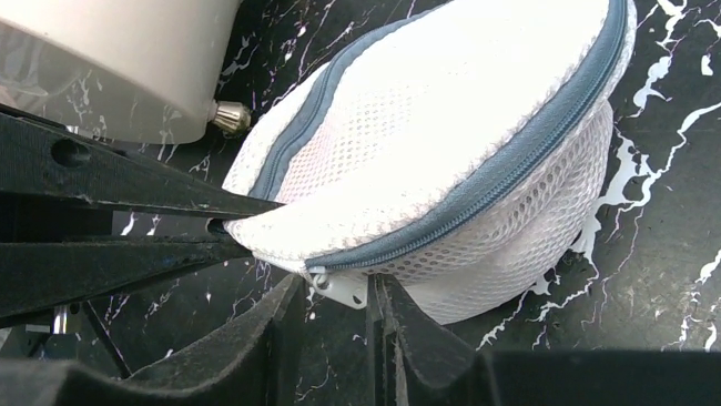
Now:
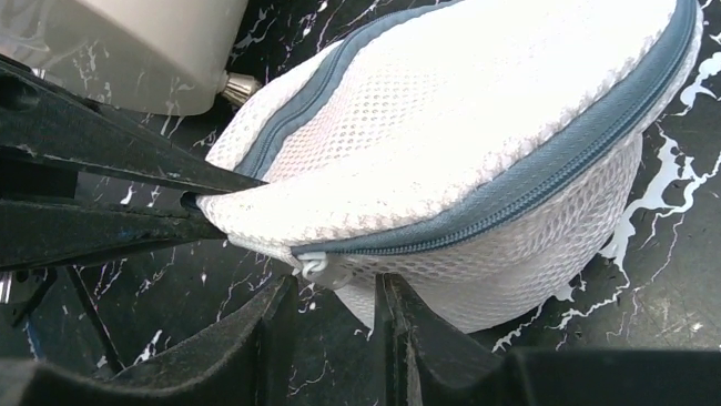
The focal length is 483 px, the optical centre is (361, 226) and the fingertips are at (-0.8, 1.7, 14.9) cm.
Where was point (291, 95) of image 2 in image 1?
[289, 120]
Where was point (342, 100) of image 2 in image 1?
[336, 118]
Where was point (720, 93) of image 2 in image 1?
[668, 94]
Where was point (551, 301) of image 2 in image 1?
[530, 295]
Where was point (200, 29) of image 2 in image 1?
[186, 63]
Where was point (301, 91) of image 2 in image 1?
[298, 114]
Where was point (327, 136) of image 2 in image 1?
[328, 154]
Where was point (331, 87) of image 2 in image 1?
[324, 107]
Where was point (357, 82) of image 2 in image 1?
[348, 100]
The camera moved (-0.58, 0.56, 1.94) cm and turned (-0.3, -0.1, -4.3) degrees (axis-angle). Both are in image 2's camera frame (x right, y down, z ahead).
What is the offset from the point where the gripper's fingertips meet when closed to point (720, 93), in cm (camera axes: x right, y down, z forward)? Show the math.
Match in image 1: (668, 94)
Lens distortion: small
Corrected for the turn = (668, 94) rotated by (0.3, 0.1, 4.3) degrees = (679, 115)
Disparity in x = 679 - 720 = -41 px
Pixels from centre = 679 - 361 = 318 px
Depth = (focal length × move right - pixels from centre × move ahead) / disparity = (483 × (-0.58) - 318 × 1.94) / (-41) = (-280.14 - 616.92) / (-41) = -897.06 / (-41) = 21.9 cm
Right of the camera ≈ 16.5 cm
Down from the camera ≈ -6.1 cm
Offset = (right, down, depth) - fingertips = (16.5, -6.1, 21.9) - (-0.8, 1.7, 14.9) = (17.3, -7.8, 7.0) cm
Is that point where the fingertips would close? no
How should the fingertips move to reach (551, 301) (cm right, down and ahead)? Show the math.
Match in image 1: (530, 295)
Lens distortion: small
Corrected for the turn = (530, 295) rotated by (0.3, 0.1, 4.3) degrees = (525, 305)
Disparity in x = 525 - 551 = -26 px
Pixels from centre = 525 - 361 = 164 px
Depth = (focal length × move right - pixels from centre × move ahead) / disparity = (483 × (-0.58) - 164 × 1.94) / (-26) = (-280.14 - 318.16) / (-26) = -598.3 / (-26) = 23.0 cm
Right of the camera = (x - centre x) × depth / focal length = (551 - 361) × 23.0 / 483 = 9.0 cm
Down from the camera = (y - centre y) × depth / focal length = (301 - 226) × 23.0 / 483 = 3.6 cm
Offset = (right, down, depth) - fingertips = (9.0, 3.6, 23.0) - (-0.8, 1.7, 14.9) = (9.8, 1.9, 8.1) cm
Is that point where the fingertips would close? no
